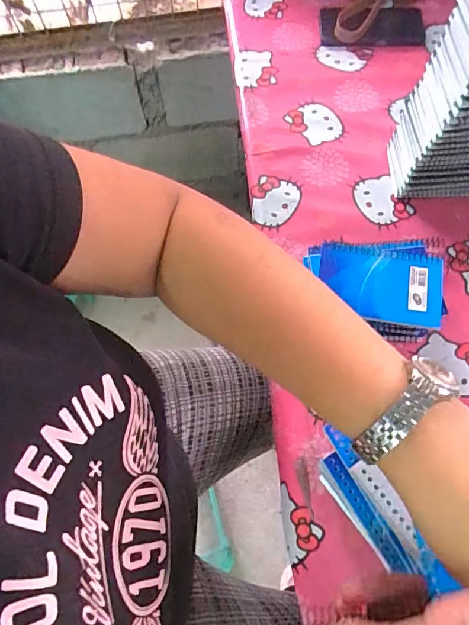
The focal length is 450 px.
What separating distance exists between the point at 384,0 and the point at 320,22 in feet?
0.426

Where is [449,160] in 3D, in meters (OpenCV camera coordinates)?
(0.267, -0.189, 0.557)

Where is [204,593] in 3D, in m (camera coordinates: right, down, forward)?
(-0.034, 0.314, 0.500)

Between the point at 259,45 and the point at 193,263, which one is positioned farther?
the point at 259,45

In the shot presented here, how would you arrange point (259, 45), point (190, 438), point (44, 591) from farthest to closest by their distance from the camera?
point (259, 45), point (190, 438), point (44, 591)

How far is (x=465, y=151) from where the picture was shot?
541 mm

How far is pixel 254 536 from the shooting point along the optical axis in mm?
1107

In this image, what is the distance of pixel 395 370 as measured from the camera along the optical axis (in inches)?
9.33

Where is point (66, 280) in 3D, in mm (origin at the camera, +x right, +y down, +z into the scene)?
(-96, -18, 256)

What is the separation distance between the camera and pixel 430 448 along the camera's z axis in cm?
21.9

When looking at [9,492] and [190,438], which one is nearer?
[9,492]

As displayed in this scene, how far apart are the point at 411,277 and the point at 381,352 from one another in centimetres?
27.1

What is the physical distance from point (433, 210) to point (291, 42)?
357mm

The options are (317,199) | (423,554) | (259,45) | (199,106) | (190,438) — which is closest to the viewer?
(423,554)

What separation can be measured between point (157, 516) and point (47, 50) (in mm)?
1015

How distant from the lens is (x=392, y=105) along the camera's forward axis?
67.5 centimetres

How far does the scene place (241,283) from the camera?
270 mm

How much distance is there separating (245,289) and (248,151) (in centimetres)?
44.7

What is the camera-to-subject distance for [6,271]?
0.215 meters

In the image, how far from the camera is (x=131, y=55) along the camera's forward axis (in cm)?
98.6

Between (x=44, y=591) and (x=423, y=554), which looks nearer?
(x=44, y=591)

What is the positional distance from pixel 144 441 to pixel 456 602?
0.600 ft

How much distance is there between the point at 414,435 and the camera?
0.222m
